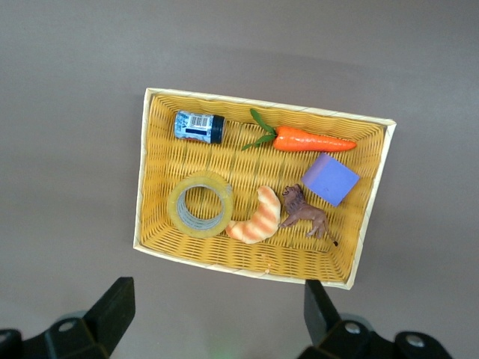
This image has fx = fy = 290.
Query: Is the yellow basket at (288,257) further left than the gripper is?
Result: No.
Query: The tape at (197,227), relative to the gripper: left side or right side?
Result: left
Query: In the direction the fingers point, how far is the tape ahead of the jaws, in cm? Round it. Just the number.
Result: 34
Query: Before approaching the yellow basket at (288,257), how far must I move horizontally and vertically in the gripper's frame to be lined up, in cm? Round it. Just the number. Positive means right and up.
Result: 10, -12
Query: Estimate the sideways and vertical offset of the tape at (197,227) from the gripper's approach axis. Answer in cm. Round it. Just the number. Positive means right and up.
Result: -6, -6
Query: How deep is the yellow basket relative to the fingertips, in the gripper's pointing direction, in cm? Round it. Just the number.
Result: 35
